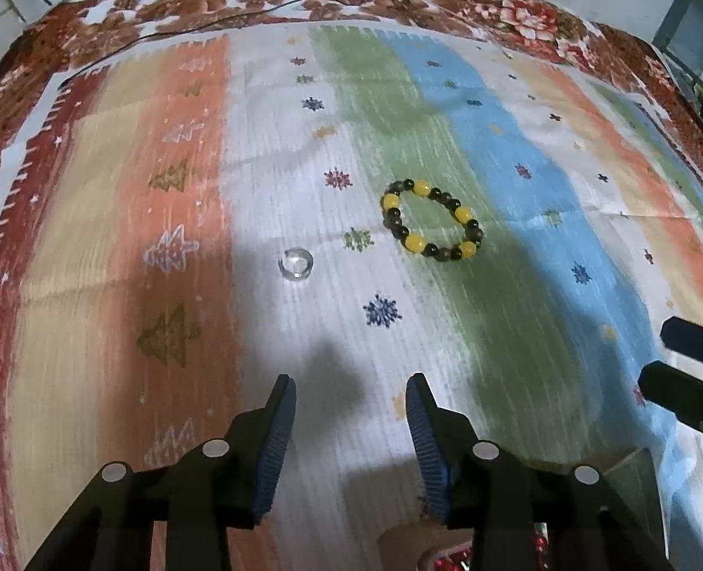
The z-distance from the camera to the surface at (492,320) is 8.8 inches.
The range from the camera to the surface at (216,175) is 10.0 inches.
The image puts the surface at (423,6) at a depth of 22.1 inches.
